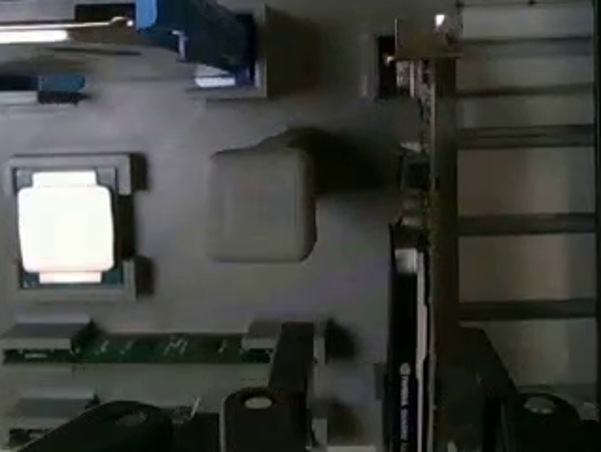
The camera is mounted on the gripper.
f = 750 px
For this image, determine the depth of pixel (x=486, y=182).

33.4 cm

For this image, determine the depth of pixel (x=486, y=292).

34.3 cm

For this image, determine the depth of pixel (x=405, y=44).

20.2 cm

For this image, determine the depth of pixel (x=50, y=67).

27.3 cm

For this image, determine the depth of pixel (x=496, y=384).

12.0 cm

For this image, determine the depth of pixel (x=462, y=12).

32.3 cm

